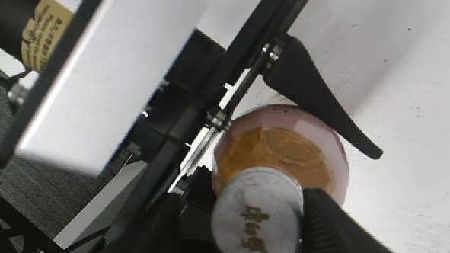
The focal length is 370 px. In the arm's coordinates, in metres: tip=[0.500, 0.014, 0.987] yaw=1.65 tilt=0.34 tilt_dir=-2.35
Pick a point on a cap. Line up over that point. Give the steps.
Cap: at (256, 227)
Going straight down, the gripper lands at: (241, 218)
Offset right in the image ~ 0.005 m
Offset up in the image ~ -0.002 m
Image right, in the arm's axes = (cos(yaw), sin(yaw)) = (cos(1.65), sin(1.65)) = (-0.079, 0.997)
Image up, in the arm's axes = (-sin(yaw), cos(yaw)) = (-0.997, -0.079)
Move = offset right * image right + offset up * image up = 0.005 * (-0.079, 0.997) + (-0.002) * (-0.997, -0.079) = (0.002, 0.005) m
Target = tip + move = (0.500, 0.014) + (0.002, 0.005) = (0.502, 0.019) m
Distance to move = sqrt(0.002**2 + 0.005**2) = 0.005 m
Lined up before the move (within 0.02 m)? 0.005 < 0.02, so yes
